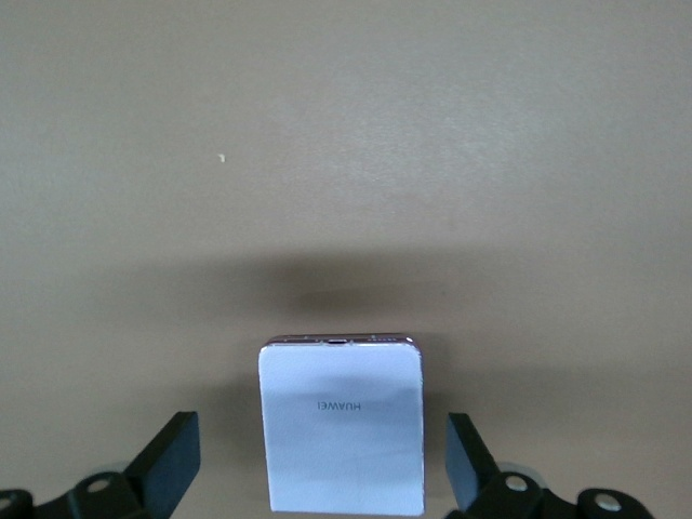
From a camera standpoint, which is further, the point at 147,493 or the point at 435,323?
the point at 435,323

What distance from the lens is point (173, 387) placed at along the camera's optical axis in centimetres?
20.9

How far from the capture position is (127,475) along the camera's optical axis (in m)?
0.11

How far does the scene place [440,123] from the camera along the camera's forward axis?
18.5 cm

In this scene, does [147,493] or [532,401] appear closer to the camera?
[147,493]

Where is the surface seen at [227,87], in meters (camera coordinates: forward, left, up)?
(0.187, 0.055, 0.079)

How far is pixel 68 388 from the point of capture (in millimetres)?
211

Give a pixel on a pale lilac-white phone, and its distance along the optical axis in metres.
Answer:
(341, 427), 0.189 metres

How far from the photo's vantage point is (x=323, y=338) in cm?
19.4

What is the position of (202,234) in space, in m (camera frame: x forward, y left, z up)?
(0.197, 0.069, 0.014)

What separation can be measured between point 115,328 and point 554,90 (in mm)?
232

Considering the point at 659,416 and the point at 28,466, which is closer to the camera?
the point at 659,416

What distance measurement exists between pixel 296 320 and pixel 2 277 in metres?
0.15

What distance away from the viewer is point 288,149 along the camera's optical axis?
0.19 m

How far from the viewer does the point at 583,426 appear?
19.9cm

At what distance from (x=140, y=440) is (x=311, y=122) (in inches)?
7.11

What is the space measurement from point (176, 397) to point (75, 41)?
0.567 ft

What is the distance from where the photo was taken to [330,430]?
0.19 meters
